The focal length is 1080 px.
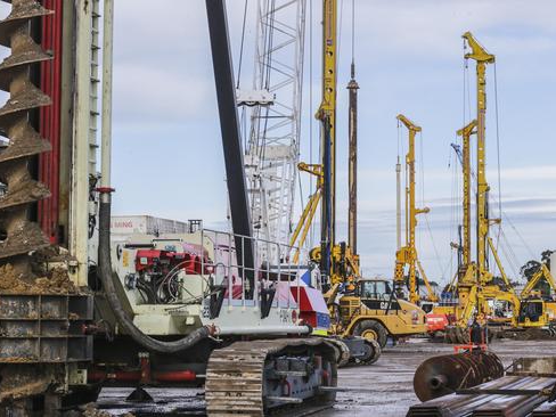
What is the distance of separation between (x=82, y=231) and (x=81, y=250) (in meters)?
0.18

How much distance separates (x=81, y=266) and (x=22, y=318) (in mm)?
896

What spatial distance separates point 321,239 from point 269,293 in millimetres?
21994

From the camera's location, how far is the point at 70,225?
1053 cm

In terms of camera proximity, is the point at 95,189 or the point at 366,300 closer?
the point at 95,189

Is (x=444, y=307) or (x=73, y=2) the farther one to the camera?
(x=444, y=307)

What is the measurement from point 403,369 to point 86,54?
17865 millimetres

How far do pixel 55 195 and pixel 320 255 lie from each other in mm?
26205

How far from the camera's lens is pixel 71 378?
33.6 feet

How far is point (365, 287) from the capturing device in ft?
126

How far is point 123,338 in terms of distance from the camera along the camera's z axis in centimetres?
1205

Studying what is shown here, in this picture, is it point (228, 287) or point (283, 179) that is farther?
point (283, 179)

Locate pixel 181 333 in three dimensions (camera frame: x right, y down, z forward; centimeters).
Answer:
(-106, 137, 1197)

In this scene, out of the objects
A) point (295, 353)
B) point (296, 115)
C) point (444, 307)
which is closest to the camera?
point (295, 353)

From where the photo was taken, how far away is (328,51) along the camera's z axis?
4055 centimetres

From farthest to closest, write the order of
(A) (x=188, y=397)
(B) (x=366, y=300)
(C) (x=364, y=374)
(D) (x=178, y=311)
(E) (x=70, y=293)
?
(B) (x=366, y=300)
(C) (x=364, y=374)
(A) (x=188, y=397)
(D) (x=178, y=311)
(E) (x=70, y=293)

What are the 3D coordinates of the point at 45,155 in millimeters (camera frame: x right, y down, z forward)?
(-2237, -509, 10487)

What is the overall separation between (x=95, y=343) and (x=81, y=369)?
5.40 ft

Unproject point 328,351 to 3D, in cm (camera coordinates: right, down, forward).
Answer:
(74, 207, 1570)

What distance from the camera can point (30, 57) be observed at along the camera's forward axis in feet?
33.6

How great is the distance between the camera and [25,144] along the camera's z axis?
1020 centimetres

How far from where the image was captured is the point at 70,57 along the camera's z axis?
35.0ft

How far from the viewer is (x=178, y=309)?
11.9 m
